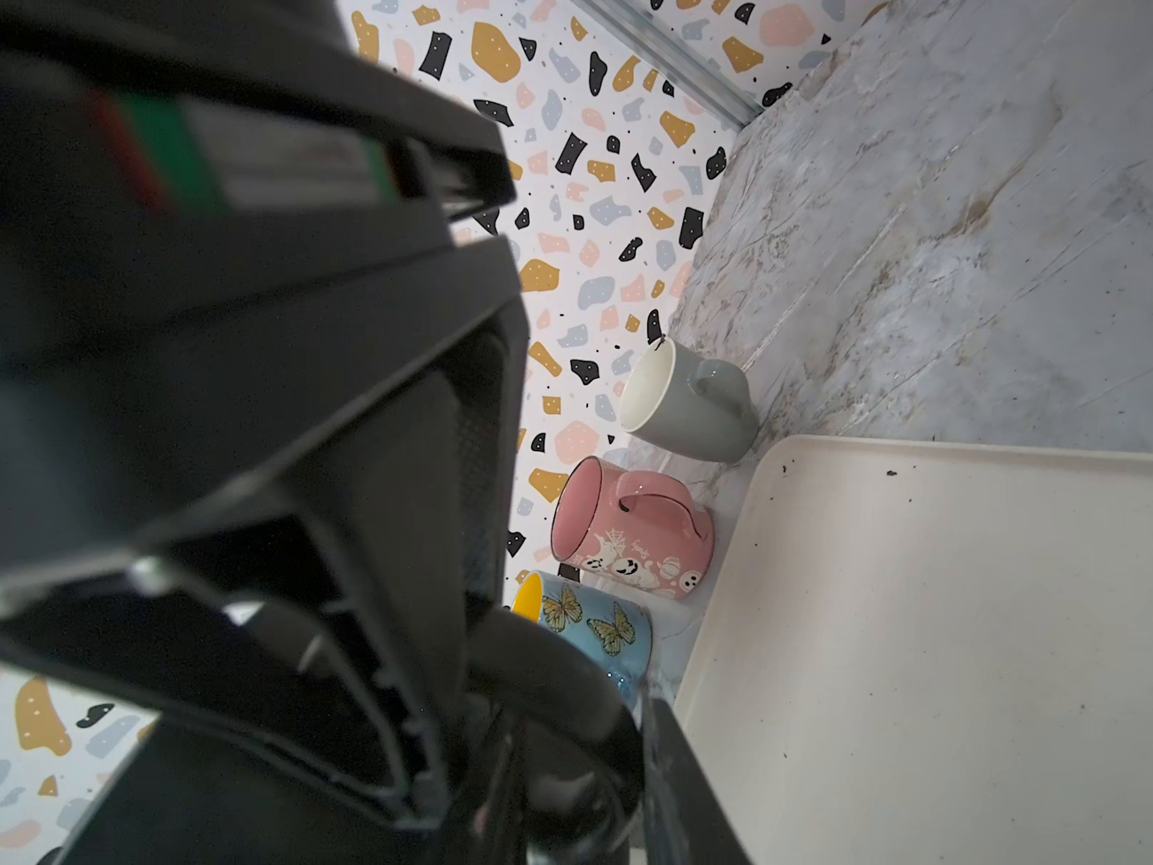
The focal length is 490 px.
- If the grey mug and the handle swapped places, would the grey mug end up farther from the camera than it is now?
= no
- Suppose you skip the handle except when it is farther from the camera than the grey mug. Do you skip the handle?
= yes
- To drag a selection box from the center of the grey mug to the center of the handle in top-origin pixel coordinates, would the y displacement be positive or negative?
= positive
